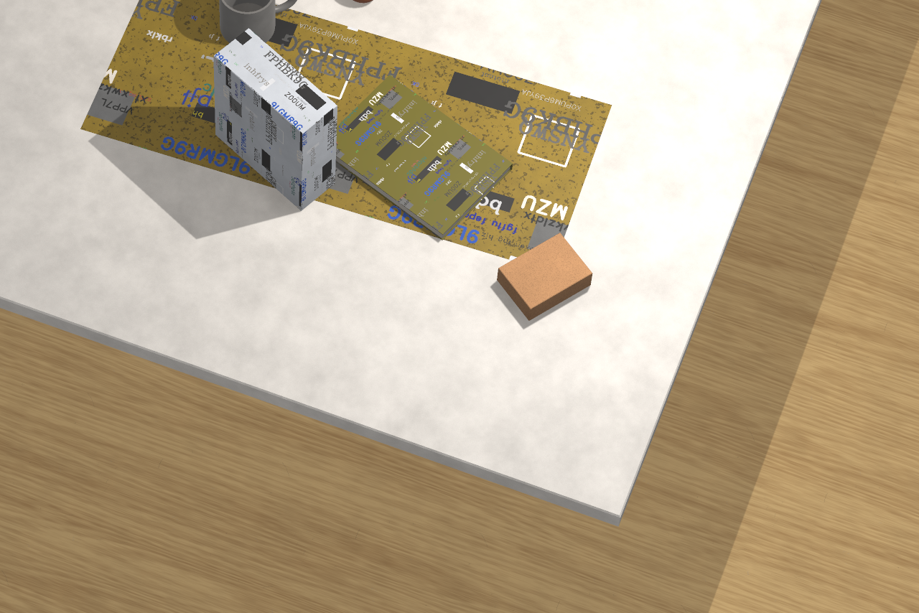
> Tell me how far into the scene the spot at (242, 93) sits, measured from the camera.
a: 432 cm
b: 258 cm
a
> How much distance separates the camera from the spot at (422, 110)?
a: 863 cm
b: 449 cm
b
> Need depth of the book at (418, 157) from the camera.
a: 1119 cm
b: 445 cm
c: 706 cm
b
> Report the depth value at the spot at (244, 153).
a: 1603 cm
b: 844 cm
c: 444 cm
c
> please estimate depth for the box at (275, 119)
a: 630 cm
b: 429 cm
b
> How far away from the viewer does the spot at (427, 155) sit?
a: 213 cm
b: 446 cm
b
